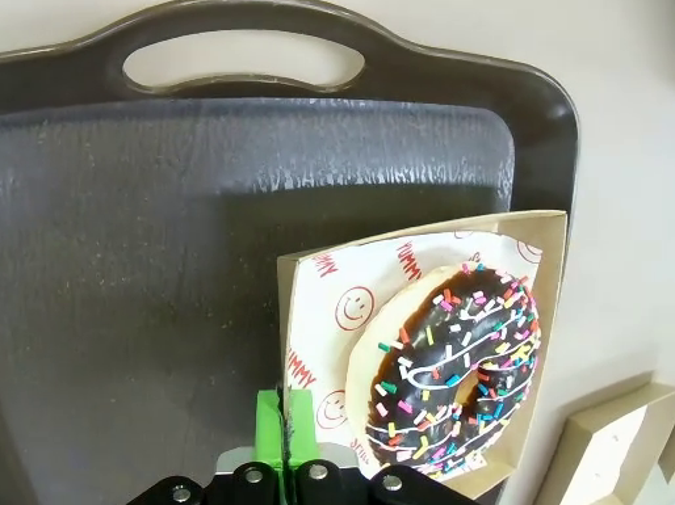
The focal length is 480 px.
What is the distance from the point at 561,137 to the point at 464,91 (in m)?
0.05

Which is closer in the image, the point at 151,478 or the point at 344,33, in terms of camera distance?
the point at 344,33

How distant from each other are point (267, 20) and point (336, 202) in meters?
0.08

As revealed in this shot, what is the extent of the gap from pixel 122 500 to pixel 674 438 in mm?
498

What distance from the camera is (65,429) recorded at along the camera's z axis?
183 mm

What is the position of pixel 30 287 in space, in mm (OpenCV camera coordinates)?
(-122, 14, 162)

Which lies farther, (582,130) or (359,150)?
(582,130)

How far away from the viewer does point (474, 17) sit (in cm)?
19.0

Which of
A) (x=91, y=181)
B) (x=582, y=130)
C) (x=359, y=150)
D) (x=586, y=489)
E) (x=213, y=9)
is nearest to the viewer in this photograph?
(x=213, y=9)

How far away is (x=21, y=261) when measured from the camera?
15.8 cm

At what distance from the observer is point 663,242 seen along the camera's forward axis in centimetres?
27.6

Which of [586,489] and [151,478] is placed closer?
[151,478]

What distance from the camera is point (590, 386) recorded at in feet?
0.96

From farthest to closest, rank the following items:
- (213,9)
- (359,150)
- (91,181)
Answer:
(359,150) > (91,181) > (213,9)

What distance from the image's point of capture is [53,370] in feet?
0.57

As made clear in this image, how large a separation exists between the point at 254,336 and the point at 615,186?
0.22m

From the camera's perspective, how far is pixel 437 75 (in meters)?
0.18

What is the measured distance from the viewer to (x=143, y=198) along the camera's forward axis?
0.552 feet

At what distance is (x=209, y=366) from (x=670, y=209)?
305 mm

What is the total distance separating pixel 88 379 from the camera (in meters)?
0.18

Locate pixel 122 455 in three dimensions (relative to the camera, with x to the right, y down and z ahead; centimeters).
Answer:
(-10.1, 9.7, 19.5)

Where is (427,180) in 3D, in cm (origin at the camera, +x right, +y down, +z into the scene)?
(3.9, -3.1, 20.3)

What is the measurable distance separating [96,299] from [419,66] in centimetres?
15.6
